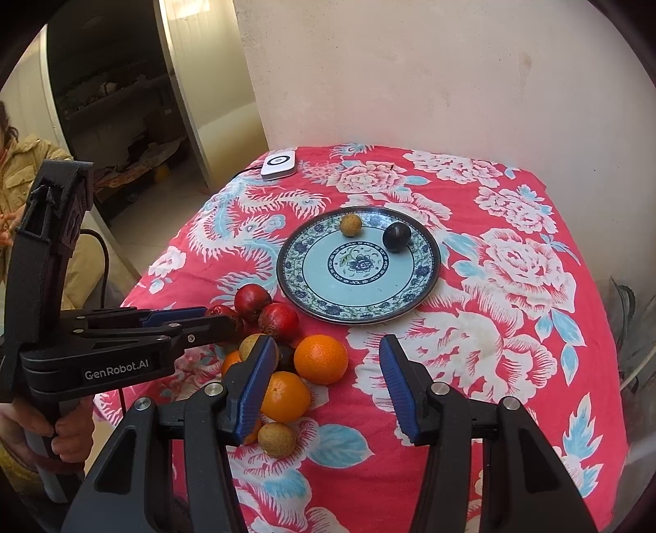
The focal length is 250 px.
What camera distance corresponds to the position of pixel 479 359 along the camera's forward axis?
154 mm

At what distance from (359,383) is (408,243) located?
0.14 m

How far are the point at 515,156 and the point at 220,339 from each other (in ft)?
1.72

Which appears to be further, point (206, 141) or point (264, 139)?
point (264, 139)

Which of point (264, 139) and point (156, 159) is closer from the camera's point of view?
point (264, 139)

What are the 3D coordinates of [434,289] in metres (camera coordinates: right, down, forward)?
(0.090, 0.012, 0.202)

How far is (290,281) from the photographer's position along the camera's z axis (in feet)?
0.73

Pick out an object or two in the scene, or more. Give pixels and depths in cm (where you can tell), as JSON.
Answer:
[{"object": "red flowered cloth", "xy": [513, 369], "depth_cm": 14.2}, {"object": "blue patterned plate", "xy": [414, 295], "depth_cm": 19.1}, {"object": "person", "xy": [25, 172]}, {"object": "tan longan", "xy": [351, 224], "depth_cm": 24.7}, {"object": "dark plum", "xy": [397, 237], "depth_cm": 22.2}]

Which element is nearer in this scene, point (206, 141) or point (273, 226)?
point (273, 226)

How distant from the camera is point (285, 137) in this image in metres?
0.47

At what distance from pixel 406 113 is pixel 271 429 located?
477 millimetres

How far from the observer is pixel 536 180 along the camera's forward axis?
0.32 metres

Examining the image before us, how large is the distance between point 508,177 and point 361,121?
286mm

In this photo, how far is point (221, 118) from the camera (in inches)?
50.63

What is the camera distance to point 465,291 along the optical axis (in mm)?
196

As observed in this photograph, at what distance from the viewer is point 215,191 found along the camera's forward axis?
146.0 cm

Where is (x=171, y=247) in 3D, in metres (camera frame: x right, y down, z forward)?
(-0.225, -0.040, 0.310)

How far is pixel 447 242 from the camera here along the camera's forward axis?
0.24 meters
